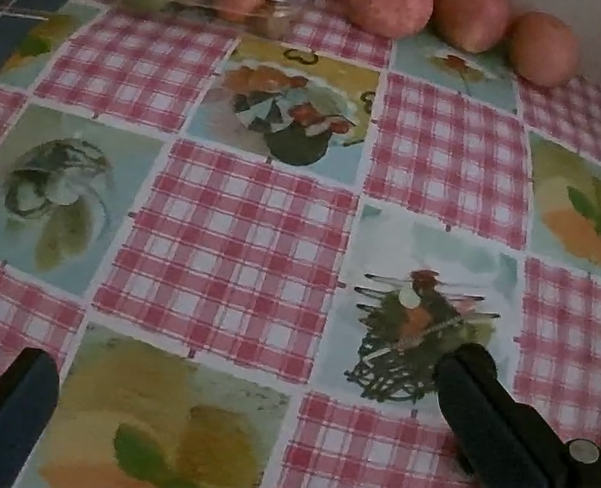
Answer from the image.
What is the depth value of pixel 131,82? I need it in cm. ~29.6 cm.
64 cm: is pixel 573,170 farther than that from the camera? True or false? False.
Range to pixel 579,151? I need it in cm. ~34.5 cm.
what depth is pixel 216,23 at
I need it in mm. ~339 mm.
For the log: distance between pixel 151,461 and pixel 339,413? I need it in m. ~0.098 m.
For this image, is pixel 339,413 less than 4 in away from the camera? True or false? False.
